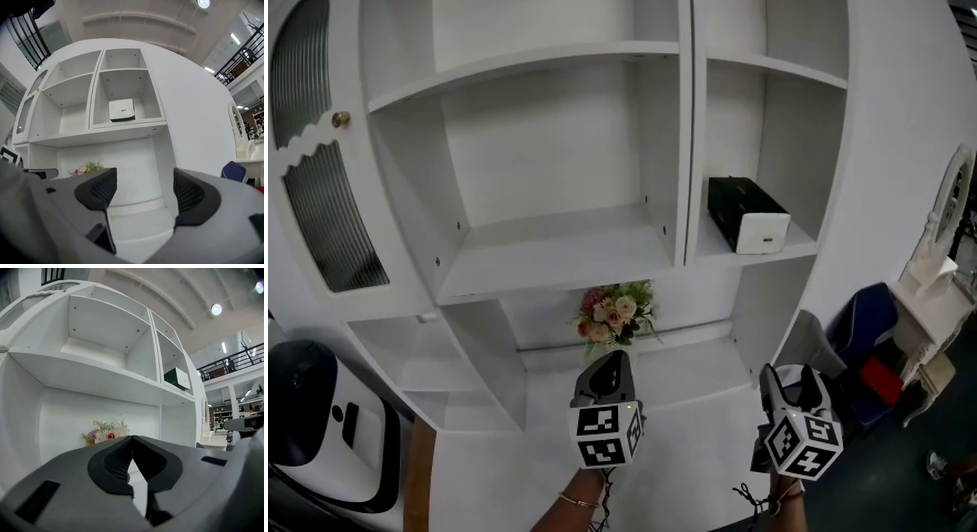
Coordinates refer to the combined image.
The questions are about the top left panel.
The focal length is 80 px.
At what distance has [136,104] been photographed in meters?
0.558

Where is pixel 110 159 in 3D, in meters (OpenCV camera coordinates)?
(-0.138, 0.172, 0.467)

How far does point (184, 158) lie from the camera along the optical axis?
440mm

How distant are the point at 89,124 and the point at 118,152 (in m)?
0.270

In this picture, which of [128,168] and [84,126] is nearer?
[128,168]

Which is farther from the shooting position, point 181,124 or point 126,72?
point 181,124

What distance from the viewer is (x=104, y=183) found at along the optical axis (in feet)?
0.224

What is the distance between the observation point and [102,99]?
1.297 ft

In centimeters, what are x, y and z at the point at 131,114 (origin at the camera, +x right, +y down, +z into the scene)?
(-0.3, -5.8, 25.2)

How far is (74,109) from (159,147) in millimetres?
664

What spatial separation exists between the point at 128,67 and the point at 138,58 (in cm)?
11.8

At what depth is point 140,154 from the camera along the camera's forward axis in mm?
477

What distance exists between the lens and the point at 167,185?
0.318 meters

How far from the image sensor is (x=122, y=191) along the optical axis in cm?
41.9

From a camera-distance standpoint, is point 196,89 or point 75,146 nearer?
point 75,146

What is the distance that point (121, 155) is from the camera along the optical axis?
1.560 ft

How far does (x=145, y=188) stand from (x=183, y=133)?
45.1 cm
